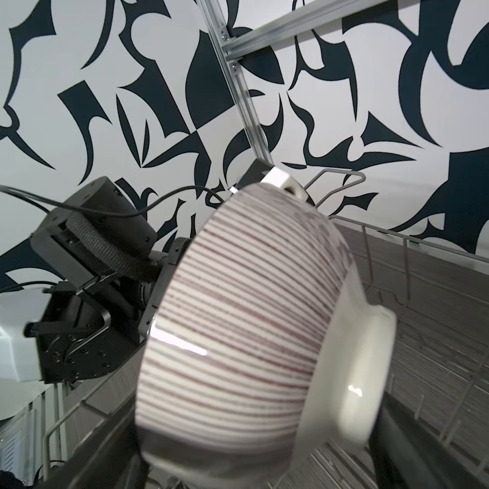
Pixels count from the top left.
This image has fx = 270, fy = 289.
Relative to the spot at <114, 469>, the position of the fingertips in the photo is higher.
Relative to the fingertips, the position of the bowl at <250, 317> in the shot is higher.
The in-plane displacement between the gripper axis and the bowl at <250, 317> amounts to 0.5 centimeters left and 4.2 centimeters up.
